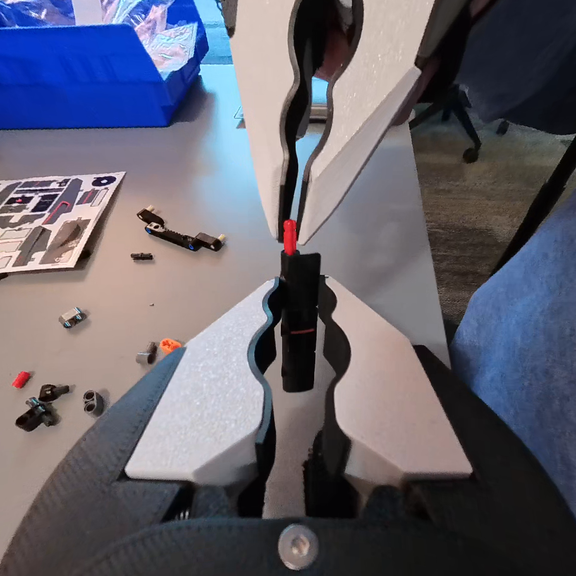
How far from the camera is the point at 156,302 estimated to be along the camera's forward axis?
0.826 feet

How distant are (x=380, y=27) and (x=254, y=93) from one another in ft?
0.138

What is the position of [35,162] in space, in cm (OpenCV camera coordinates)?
(-28.3, -13.8, 40.3)

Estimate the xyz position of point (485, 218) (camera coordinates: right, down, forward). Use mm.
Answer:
(878, -300, 1464)

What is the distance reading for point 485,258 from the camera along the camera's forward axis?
1.301 metres

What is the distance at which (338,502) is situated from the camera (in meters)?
0.152

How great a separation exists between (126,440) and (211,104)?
502 mm

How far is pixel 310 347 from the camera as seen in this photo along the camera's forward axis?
147 mm

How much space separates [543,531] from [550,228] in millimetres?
178

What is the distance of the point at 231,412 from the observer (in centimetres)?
7.3

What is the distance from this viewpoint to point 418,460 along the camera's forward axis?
6.1cm

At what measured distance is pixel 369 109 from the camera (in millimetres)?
107

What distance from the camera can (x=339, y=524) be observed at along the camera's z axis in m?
0.048

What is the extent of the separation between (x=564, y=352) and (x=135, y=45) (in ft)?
1.471

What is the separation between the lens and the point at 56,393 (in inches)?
7.95

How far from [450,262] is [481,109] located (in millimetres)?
1178

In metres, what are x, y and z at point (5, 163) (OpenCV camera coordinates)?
(-0.318, -0.137, 0.405)

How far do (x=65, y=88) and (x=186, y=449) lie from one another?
1.609ft
